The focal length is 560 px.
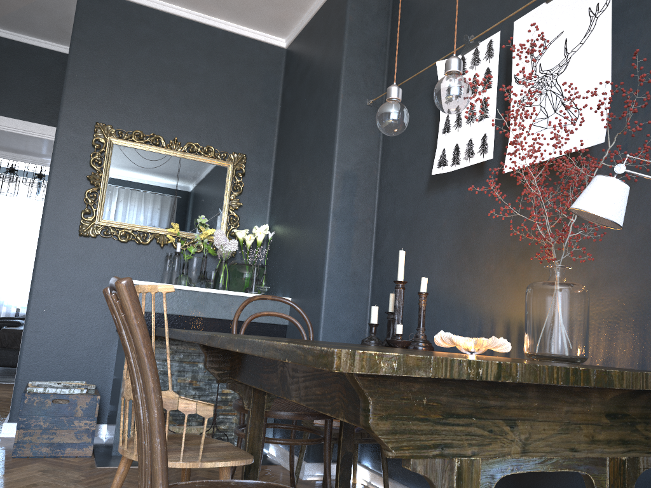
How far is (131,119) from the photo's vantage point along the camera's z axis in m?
3.87

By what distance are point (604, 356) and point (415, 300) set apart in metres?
1.12

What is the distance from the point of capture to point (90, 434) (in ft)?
9.94

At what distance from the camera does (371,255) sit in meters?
3.28

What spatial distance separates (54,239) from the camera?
359cm

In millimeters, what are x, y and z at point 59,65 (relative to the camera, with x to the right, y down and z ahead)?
(-2254, -1593, 4776)

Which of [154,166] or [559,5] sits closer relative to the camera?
[559,5]

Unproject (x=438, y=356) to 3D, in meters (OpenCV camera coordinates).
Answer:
(0.18, 0.16, 0.88)

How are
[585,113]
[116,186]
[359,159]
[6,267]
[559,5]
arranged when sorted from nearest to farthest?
[585,113] < [559,5] < [359,159] < [116,186] < [6,267]

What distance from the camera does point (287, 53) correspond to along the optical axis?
438 cm

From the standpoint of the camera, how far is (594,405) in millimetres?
1166

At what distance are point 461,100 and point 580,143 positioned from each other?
1.67 feet

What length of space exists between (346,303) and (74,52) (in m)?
2.48

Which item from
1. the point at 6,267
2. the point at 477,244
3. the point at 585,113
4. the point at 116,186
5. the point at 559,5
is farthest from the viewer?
the point at 6,267

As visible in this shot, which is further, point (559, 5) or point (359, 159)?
point (359, 159)

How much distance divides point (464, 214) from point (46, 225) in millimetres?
2610

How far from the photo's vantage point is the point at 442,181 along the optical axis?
2753 mm

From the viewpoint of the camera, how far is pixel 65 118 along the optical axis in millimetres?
3687

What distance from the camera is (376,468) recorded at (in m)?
2.94

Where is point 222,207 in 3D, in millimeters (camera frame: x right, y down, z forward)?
(-742, -327, 4049)

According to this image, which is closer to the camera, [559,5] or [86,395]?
[559,5]

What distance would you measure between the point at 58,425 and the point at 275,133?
8.14ft

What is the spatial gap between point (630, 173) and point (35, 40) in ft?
16.1
